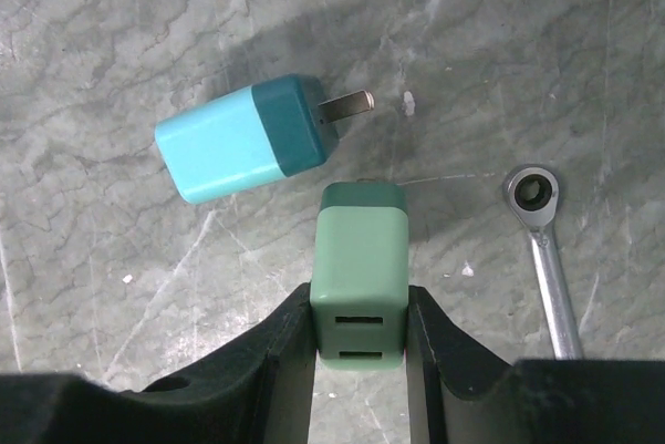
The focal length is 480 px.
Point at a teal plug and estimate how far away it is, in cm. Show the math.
Location: (256, 136)
Opposite edges: (166, 165), (371, 97)
Apparent size = √((371 - 166)² + (165 - 97)²) = 216 px
True size ≈ 6.3 cm
Depth = focal length × true size / apparent size = 480 × 6.3 / 216 = 14.0 cm
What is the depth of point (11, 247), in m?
0.19
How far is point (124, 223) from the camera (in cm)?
18.3
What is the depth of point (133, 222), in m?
0.18
